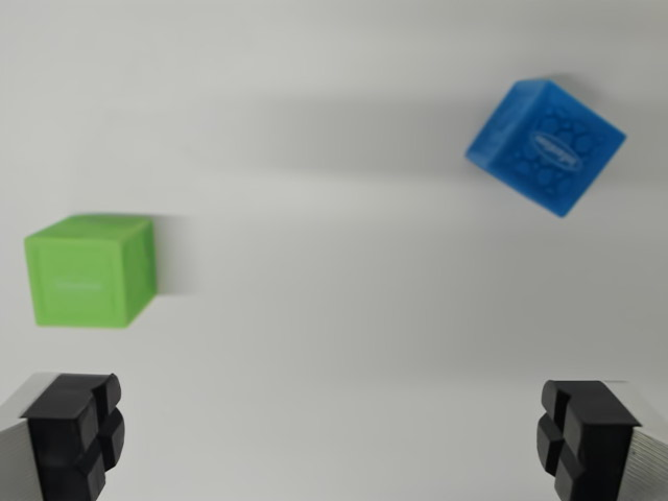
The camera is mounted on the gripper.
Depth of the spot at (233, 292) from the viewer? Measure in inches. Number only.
14
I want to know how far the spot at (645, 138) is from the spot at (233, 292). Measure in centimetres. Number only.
28
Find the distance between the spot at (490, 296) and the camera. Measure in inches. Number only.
14
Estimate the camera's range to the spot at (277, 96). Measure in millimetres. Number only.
322
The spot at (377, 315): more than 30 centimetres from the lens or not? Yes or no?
Yes
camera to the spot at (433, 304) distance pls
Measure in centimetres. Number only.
36
